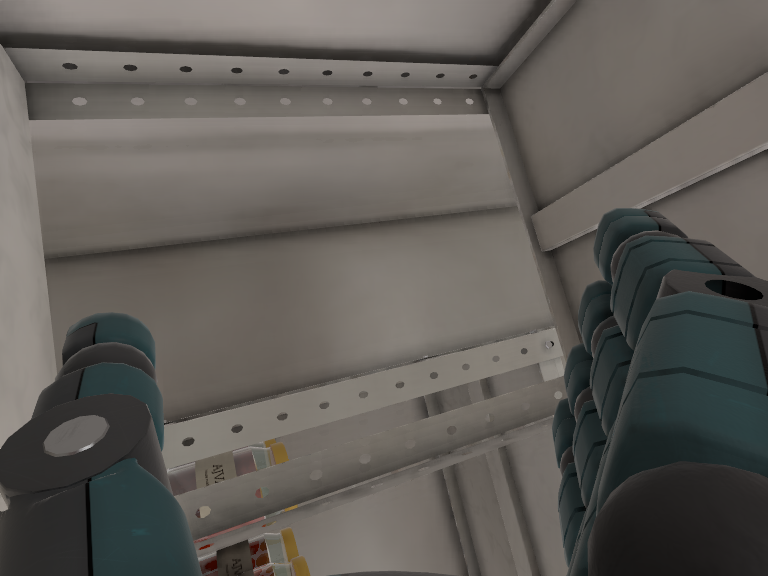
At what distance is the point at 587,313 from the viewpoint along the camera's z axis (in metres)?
0.158

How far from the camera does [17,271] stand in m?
0.258

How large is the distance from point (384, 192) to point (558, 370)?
41.6 cm

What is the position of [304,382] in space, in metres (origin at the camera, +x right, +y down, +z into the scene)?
(-0.143, 0.170, 0.783)

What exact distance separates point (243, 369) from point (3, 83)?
54.3 centimetres

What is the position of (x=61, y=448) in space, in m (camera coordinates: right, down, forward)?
(-0.073, 0.036, 0.099)

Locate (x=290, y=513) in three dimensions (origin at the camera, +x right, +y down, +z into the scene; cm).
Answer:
(-6.7, 16.3, 31.5)

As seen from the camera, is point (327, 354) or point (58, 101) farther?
point (327, 354)

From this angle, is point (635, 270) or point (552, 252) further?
point (552, 252)

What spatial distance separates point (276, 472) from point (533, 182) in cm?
37.4

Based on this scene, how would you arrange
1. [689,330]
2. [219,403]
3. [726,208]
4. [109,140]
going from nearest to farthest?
[689,330] < [726,208] < [109,140] < [219,403]

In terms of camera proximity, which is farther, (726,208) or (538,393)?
(538,393)

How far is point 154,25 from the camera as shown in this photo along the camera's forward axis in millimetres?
332

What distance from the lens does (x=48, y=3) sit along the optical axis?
0.971ft

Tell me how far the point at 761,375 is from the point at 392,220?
87.9 centimetres

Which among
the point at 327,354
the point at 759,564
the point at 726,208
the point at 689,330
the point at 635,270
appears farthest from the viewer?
the point at 327,354

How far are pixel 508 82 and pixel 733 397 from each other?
0.492 metres

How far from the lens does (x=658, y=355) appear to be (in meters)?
0.068

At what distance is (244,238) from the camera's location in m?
0.810

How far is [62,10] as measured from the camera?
30.3cm

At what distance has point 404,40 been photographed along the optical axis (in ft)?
1.351

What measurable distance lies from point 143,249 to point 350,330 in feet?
1.273

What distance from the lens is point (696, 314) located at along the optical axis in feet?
0.253
